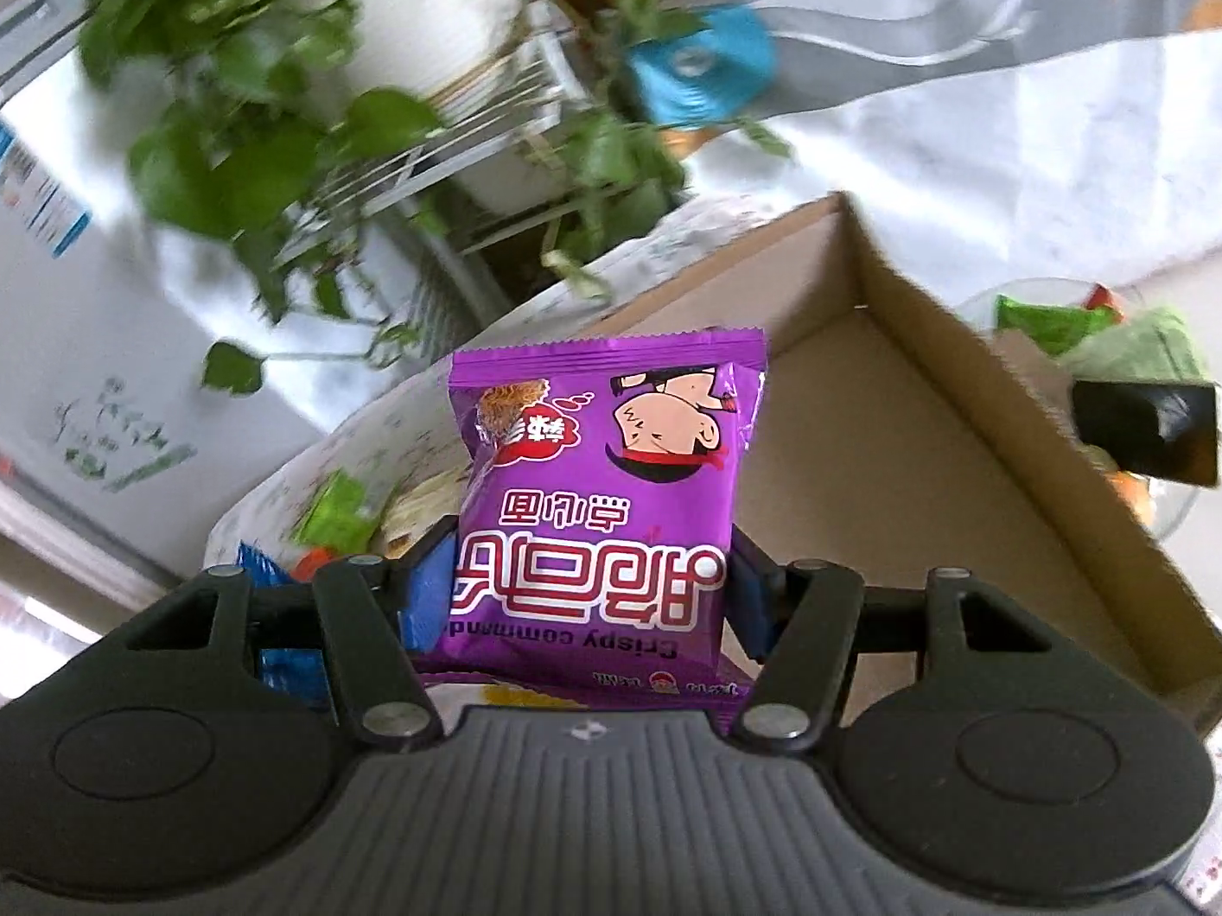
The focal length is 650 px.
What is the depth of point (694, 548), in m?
0.115
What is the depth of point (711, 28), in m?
0.388
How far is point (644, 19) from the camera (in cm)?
37.8
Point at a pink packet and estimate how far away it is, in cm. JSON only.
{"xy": [607, 449], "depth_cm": 13.3}
